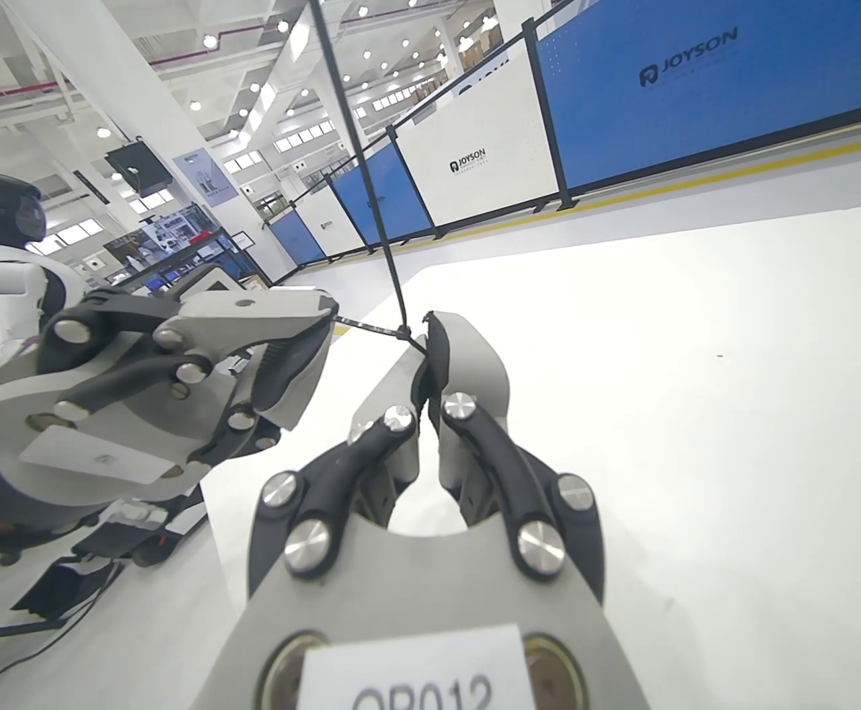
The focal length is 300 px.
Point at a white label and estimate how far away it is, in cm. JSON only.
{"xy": [476, 669], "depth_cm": 4.3}
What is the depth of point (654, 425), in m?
0.218
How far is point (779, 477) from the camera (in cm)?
16.8
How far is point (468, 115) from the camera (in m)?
2.294
